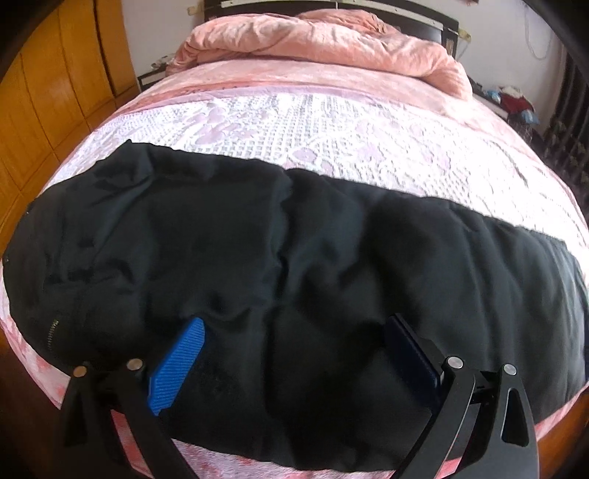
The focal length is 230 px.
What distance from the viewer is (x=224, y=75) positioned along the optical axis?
1.726 feet

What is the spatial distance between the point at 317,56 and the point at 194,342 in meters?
0.914

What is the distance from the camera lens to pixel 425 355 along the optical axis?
0.240ft

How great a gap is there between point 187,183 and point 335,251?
0.130 metres

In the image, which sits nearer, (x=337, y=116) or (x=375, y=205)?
(x=375, y=205)

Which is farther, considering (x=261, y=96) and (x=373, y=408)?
(x=261, y=96)

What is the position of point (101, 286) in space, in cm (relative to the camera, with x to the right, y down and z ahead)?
(-14.2, 2.6, 12.0)

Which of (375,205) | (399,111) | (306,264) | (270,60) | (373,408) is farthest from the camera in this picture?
(270,60)

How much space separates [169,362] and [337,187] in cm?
16.3

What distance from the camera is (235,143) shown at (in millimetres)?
260

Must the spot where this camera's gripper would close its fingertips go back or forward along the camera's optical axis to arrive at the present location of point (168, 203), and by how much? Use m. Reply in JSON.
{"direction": "forward", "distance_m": 0.025}

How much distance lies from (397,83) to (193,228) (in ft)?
2.493

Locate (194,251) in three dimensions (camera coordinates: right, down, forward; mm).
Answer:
(-65, 1, 137)

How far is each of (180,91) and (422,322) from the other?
0.703 metres

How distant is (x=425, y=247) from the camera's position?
13.9 centimetres

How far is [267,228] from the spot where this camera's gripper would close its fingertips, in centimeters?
5.4

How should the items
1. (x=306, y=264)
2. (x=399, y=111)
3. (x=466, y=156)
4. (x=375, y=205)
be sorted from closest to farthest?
(x=306, y=264) < (x=375, y=205) < (x=466, y=156) < (x=399, y=111)

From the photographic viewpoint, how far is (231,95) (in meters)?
0.373

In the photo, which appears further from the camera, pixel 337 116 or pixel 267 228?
pixel 337 116

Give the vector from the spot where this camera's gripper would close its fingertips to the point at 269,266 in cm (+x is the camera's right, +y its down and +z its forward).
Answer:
(-1.5, -2.5, 0.3)

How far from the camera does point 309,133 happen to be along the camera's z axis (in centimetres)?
27.1

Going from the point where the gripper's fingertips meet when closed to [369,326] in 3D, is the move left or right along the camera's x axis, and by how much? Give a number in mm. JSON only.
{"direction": "right", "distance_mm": 41}

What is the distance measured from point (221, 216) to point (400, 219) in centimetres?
12.7

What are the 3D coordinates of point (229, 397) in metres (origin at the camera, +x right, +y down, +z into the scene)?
(-0.034, 0.076, 0.097)

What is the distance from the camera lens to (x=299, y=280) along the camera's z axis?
13.1 centimetres

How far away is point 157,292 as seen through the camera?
0.124 m

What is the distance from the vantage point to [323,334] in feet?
0.377
